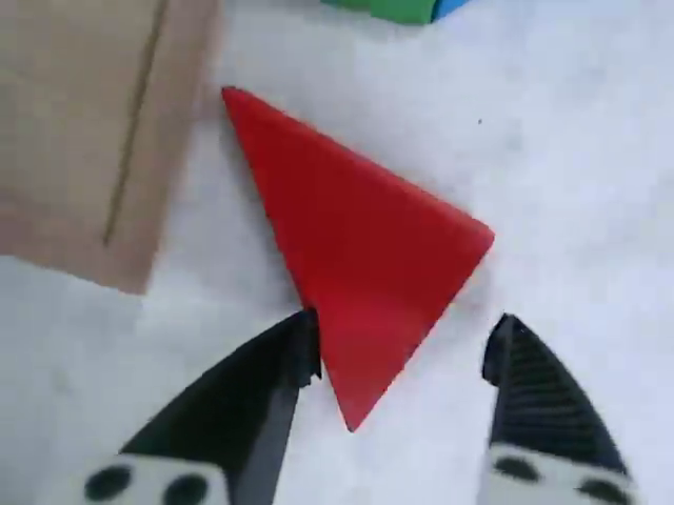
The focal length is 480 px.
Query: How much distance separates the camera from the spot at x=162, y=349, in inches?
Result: about 5.5 in
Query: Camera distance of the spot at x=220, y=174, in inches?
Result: about 4.9 in
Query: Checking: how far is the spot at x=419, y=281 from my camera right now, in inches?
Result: about 4.8 in
